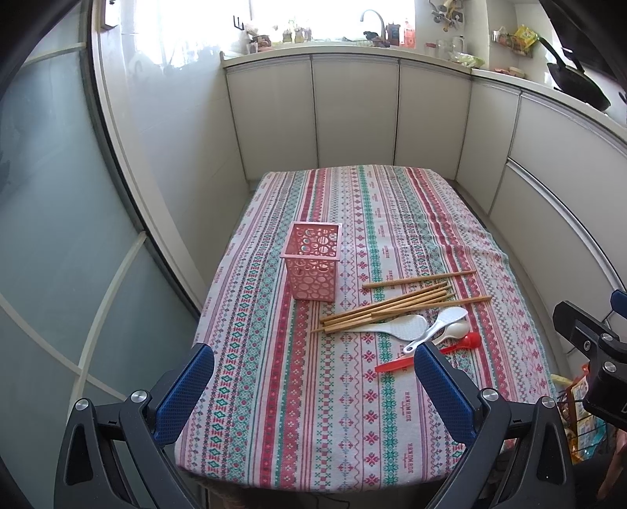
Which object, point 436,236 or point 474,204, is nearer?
point 436,236

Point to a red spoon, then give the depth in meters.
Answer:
(457, 347), 0.310 meters

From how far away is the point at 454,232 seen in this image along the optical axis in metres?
0.49

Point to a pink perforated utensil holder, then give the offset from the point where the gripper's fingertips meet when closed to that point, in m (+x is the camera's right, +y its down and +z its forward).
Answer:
(314, 266), offset (-0.001, -0.046, 0.193)

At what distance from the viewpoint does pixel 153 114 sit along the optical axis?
42.1cm

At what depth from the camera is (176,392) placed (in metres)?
0.07

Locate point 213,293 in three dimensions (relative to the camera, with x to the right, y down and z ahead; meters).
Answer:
(-0.181, 0.033, 0.402)

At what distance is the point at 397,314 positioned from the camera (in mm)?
360

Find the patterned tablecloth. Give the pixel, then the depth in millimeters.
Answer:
(345, 411), 269 millimeters

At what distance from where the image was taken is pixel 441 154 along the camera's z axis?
42.33 inches

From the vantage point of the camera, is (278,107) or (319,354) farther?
(278,107)

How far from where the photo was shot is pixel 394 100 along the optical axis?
2.914 feet

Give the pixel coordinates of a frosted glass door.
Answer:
[51,235]

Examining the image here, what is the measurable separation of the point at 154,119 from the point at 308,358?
2.239 feet

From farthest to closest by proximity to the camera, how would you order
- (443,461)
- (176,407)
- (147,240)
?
(147,240) → (443,461) → (176,407)

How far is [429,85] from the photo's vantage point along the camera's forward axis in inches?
31.42

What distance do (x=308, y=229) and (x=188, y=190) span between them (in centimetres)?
54.2

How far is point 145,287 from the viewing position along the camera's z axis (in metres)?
0.36

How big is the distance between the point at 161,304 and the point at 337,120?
42.39 inches

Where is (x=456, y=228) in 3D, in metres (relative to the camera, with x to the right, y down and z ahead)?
(0.338, -0.111, 0.502)

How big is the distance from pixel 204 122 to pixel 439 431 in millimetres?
1079
